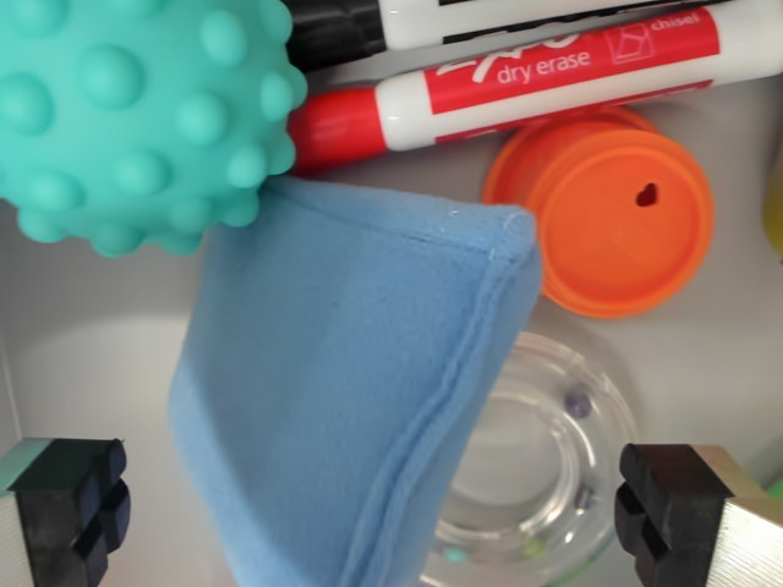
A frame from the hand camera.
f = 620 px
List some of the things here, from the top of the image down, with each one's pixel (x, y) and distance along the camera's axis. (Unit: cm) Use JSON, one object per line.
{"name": "red dry erase marker", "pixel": [737, 40], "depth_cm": 13.5}
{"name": "teal bumpy ball", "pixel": [126, 125], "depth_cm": 10.0}
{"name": "orange plastic lid", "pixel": [623, 210], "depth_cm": 13.2}
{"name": "blue cloth", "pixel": [345, 346], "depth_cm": 10.2}
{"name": "green object", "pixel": [12, 464], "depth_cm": 9.8}

